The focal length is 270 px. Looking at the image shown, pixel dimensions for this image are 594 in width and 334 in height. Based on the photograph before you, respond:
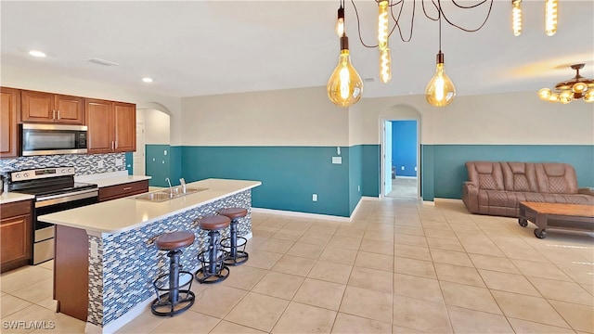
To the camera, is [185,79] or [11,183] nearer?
[11,183]

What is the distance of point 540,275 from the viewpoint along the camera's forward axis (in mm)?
2990

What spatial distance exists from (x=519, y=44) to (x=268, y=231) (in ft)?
13.2

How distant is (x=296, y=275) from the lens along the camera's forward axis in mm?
3033

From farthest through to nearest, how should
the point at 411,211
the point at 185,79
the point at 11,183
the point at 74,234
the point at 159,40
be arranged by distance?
the point at 411,211
the point at 185,79
the point at 11,183
the point at 159,40
the point at 74,234

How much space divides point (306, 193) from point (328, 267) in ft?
7.18

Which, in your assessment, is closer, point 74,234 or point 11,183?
point 74,234

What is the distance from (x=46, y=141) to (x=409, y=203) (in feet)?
21.9

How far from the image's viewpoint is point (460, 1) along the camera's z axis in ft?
6.61

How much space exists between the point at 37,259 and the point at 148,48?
2.80 metres

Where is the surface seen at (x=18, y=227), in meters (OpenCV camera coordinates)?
(-3.11, 0.68, 3.06)

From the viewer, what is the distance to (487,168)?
229 inches

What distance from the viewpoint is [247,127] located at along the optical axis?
18.6ft

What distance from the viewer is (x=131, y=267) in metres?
2.30

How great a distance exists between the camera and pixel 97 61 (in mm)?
3400

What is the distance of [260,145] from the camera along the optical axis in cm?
559

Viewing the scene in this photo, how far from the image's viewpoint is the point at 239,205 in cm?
401

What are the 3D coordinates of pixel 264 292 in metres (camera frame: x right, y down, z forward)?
(-0.31, 1.23, 2.69)

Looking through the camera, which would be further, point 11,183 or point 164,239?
point 11,183

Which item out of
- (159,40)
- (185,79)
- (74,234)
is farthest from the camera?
(185,79)

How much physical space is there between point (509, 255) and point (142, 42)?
196 inches

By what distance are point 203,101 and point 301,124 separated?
2341 millimetres

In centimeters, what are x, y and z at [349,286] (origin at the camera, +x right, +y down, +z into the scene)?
(54, 122, 280)
